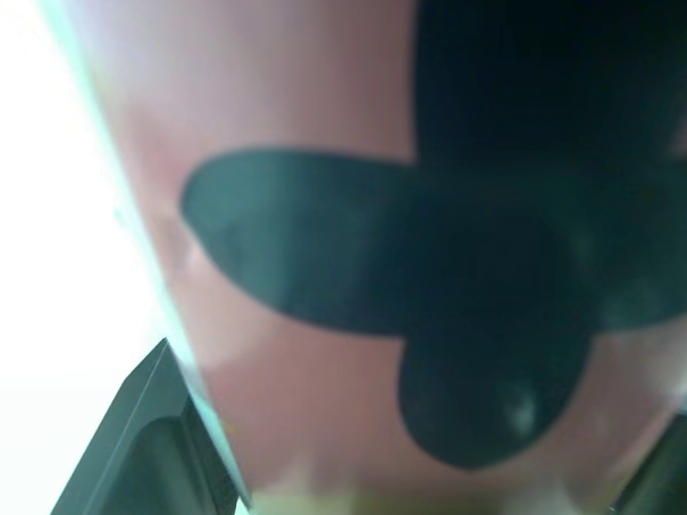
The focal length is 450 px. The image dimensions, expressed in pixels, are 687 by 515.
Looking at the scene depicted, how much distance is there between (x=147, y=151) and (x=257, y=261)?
21 millimetres

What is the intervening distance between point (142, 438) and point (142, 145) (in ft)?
0.14

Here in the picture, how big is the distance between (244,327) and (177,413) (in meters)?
0.02

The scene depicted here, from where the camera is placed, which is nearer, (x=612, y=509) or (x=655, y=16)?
(x=655, y=16)

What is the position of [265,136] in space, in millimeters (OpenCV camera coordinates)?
(-9, -15, 54)

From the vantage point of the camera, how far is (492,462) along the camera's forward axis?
0.08m

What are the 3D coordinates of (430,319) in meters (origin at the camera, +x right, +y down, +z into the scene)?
(0.012, 0.009, 0.062)

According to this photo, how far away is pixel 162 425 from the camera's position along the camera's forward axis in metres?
0.07

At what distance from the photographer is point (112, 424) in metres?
0.07

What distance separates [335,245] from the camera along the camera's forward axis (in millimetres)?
58

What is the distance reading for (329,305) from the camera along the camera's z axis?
0.06 m

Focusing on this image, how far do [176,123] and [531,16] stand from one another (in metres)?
0.04

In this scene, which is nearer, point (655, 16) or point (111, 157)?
point (655, 16)

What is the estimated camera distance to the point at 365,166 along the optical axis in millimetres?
53

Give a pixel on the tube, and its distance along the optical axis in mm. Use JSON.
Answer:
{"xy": [360, 271], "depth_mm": 60}

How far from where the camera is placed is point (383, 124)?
0.166 ft

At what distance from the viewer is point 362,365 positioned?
0.07 metres
